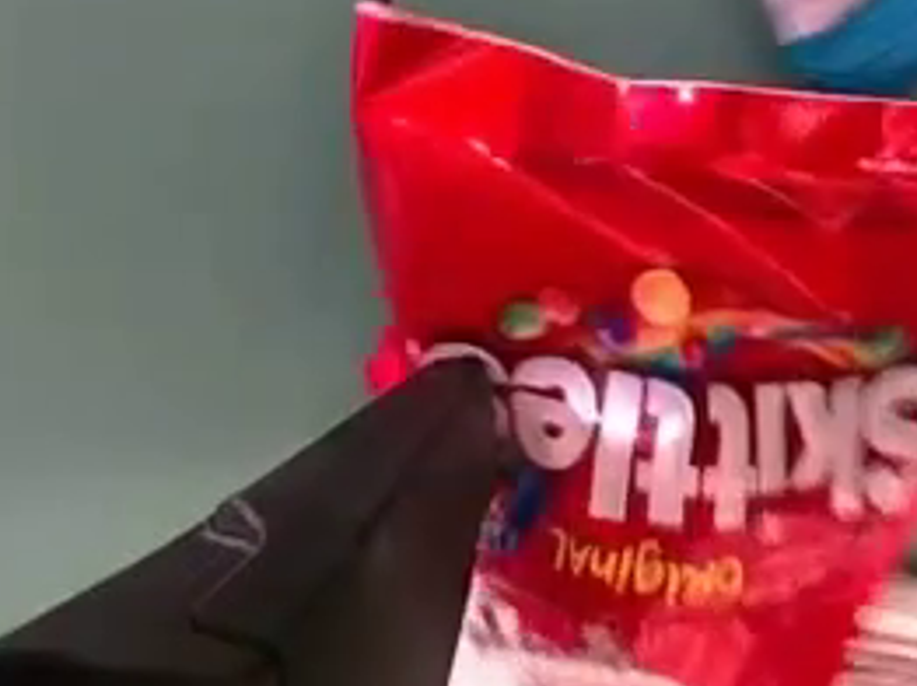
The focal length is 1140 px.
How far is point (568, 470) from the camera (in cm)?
11.3
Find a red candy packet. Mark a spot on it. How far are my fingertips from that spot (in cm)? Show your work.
Where the fingertips would meet: pixel (737, 425), depth ≈ 10.9 cm
Red candy packet: pixel (712, 257), depth ≈ 11.1 cm
Ahead = object depth − fingertip depth = 11.1 − 10.9 = 0.2 cm
Right of the fingertips ≈ -0.2 cm
Down from the fingertips ≈ -1.6 cm
Total distance = √(ahead² + right² + down²) = √(0.2² + (-0.2)² + (-1.6)²) = 1.6 cm
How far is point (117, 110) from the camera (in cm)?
11.2
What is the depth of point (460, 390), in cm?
9.7
